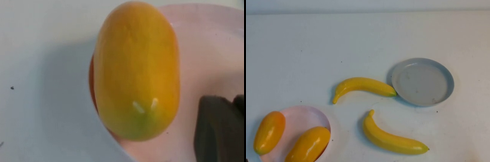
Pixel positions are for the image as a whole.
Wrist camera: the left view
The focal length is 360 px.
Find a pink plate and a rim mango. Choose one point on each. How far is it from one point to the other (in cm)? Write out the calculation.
Pink plate: pixel (216, 53), depth ≈ 30.3 cm
Rim mango: pixel (138, 68), depth ≈ 19.6 cm
Difference across the image ≈ 8.0 cm
Depth difference = 30.3 − 19.6 = 10.7 cm
Total distance = √(difference across the image² + depth difference²) = √(8.0² + 10.7²) = 13.4 cm
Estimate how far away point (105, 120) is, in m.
0.207
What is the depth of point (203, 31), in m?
0.322
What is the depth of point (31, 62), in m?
0.301
